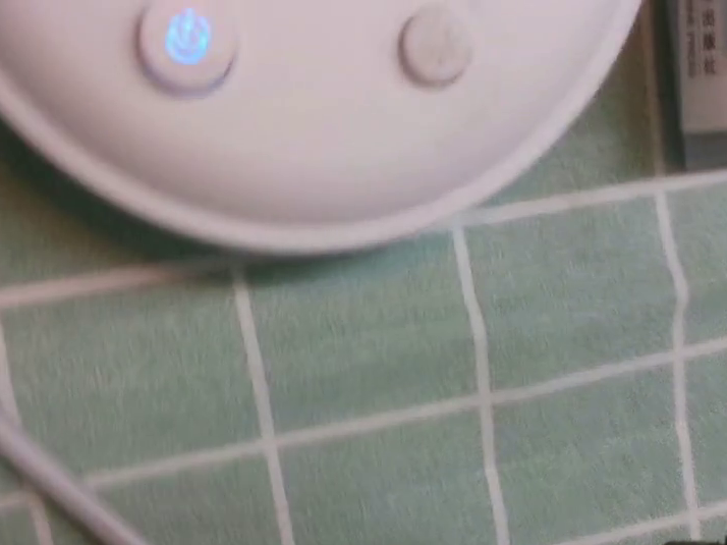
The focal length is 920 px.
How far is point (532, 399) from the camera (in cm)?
21.5
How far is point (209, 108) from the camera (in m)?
0.157
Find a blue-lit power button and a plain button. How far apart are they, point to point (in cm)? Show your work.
Blue-lit power button: pixel (188, 40), depth ≈ 15.5 cm
Plain button: pixel (435, 47), depth ≈ 16.4 cm
Offset across the image ≈ 4.2 cm
Depth offset = 16.4 - 15.5 = 0.9 cm
Total distance = sqrt(offset across the image^2 + depth offset^2) = sqrt(4.2^2 + 0.9^2) = 4.3 cm
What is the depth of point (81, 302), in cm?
18.8
